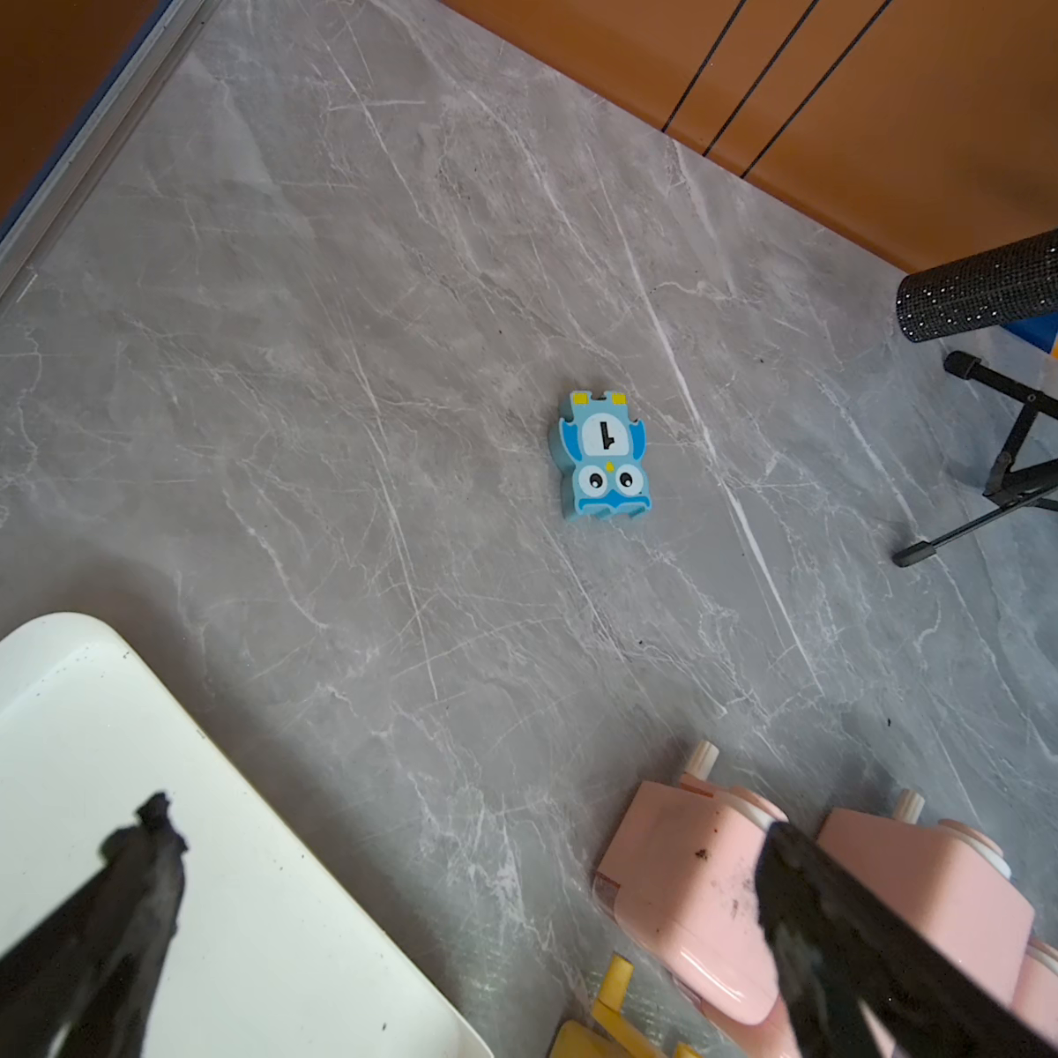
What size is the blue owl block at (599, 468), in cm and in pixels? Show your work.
Actual size: about 6.6 cm
Edges: (595, 398), (603, 518)
Size in pixels = sqrt((603 - 595)^2 + (518 - 398)^2) = 120 px
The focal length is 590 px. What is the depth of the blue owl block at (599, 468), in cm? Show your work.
Distance = focal length * actual size / size in pixels = 590 * 6.6 / 120 = 32.5 cm
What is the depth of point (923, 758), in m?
0.37
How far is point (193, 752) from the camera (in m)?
0.27
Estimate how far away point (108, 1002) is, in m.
0.08
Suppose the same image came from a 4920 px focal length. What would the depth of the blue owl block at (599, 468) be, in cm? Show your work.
Distance = focal length * actual size / size in pixels = 4920 * 6.6 / 120 = 270.6 cm
